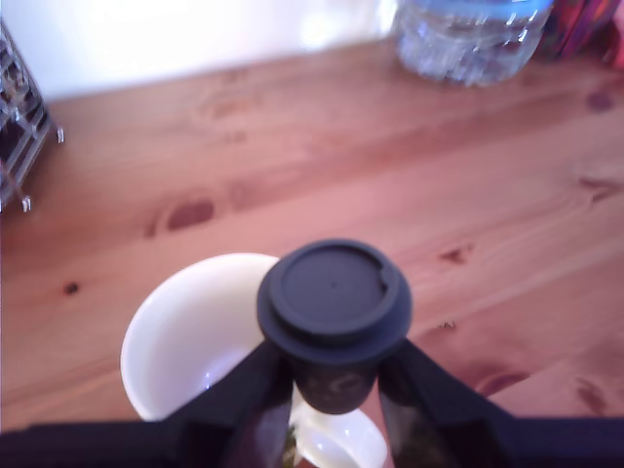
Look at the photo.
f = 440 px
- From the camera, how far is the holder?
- 333 mm.
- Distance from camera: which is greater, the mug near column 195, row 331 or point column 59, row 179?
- Point column 59, row 179.
